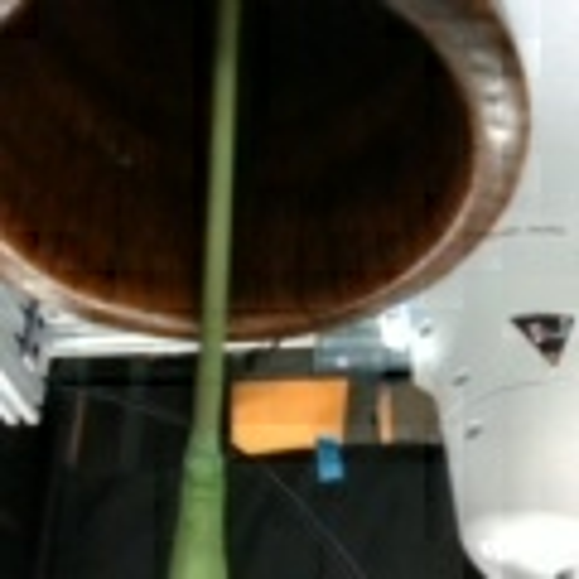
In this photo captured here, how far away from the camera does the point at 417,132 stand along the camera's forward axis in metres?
0.132

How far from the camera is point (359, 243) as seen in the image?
0.139 metres

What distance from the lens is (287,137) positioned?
0.164 metres

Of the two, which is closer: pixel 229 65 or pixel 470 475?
pixel 229 65

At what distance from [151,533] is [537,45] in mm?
1038

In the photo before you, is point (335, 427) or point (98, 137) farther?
point (335, 427)

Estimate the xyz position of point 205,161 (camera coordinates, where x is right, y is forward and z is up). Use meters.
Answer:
(-0.024, 0.160, 0.033)

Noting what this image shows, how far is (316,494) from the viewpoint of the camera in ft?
3.913

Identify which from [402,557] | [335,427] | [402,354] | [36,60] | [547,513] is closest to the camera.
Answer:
[36,60]

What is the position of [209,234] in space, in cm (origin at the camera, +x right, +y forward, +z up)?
(-2.0, 13.9, 1.5)

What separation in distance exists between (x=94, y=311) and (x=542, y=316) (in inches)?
13.70

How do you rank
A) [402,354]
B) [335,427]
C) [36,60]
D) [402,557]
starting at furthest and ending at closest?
[335,427] > [402,557] > [402,354] > [36,60]

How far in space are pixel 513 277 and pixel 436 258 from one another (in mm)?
343

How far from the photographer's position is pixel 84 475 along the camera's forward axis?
3.907 feet

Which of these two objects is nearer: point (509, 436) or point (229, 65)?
point (229, 65)

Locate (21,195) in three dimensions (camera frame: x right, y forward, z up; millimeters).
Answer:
(-48, 123, 19)

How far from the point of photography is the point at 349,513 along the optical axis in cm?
117.0

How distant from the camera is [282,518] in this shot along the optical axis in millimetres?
1160

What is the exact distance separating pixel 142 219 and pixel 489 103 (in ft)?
0.245

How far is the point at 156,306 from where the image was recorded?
0.447 ft

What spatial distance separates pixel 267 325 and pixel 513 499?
0.296m

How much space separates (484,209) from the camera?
0.114m

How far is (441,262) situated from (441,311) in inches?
13.69
